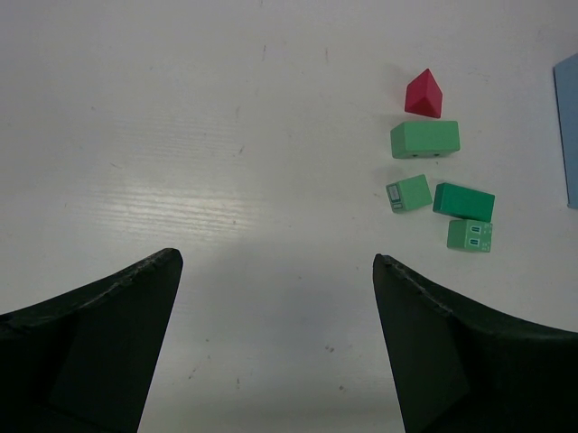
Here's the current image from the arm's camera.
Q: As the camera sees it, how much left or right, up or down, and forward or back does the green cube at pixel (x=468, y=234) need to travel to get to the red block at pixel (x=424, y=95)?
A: 1.7 inches to the left, 5.3 inches up, 0.2 inches back
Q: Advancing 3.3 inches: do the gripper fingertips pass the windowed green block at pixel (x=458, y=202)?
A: no
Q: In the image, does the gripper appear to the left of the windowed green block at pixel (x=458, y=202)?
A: yes
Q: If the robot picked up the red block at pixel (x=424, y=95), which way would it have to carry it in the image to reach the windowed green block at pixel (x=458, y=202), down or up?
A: down
